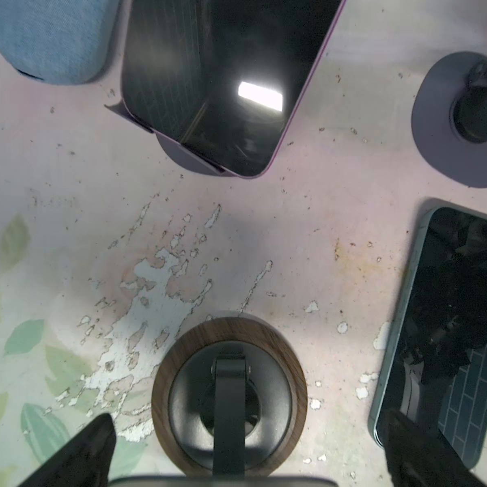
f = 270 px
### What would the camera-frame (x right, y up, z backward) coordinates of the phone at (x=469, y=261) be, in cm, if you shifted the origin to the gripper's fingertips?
14.3, 5.4, -8.0

